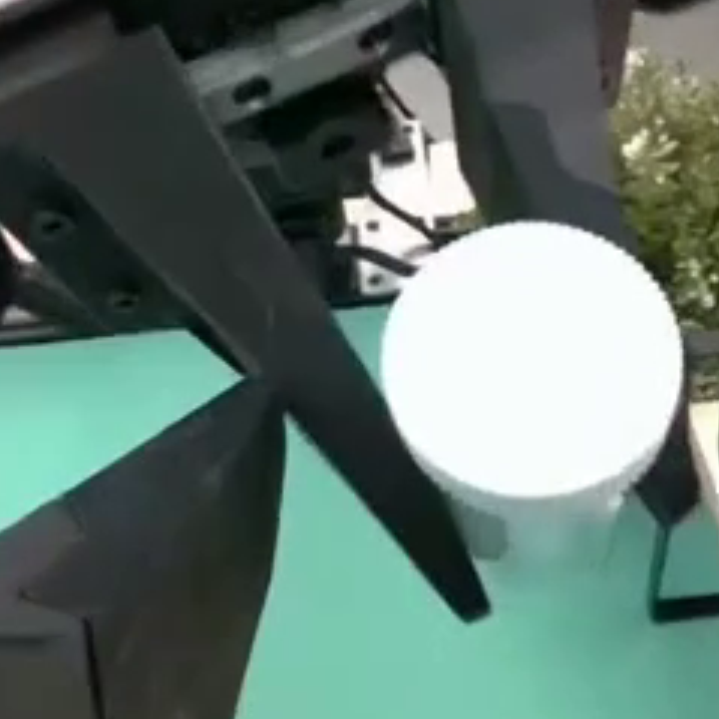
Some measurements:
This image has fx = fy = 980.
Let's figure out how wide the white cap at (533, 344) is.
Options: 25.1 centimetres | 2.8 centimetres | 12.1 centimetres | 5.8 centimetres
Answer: 2.8 centimetres
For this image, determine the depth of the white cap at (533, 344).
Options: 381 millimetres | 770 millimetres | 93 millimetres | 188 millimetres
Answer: 93 millimetres
